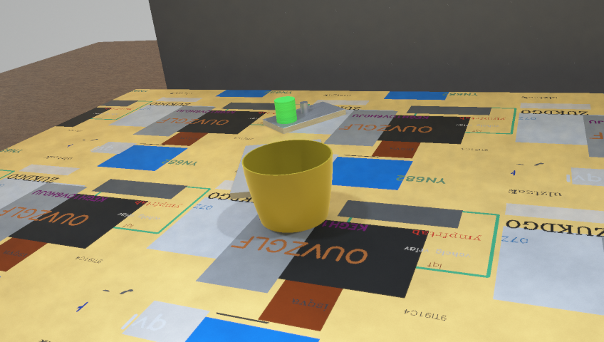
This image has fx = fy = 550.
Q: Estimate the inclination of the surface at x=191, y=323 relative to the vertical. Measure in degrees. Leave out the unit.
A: 90
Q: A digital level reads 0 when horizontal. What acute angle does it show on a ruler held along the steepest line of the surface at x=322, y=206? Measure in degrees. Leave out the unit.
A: 79
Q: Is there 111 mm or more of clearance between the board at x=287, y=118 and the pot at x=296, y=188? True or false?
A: True.
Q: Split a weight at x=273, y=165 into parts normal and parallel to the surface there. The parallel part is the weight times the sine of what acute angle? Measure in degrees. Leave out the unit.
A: 83
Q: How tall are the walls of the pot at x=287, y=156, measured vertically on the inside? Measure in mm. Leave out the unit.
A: 72
